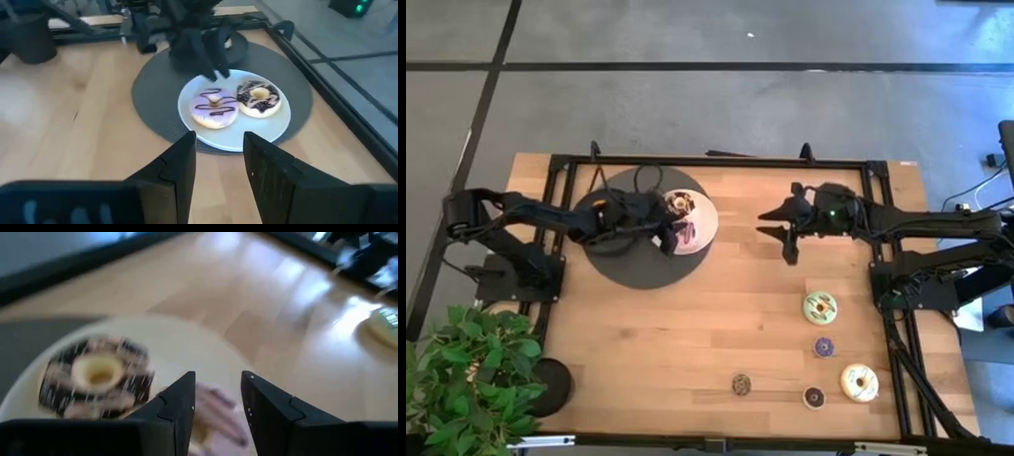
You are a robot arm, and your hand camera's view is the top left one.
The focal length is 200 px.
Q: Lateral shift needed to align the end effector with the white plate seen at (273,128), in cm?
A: Right 10.8 cm
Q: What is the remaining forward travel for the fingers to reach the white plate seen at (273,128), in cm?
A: About 20.3 cm
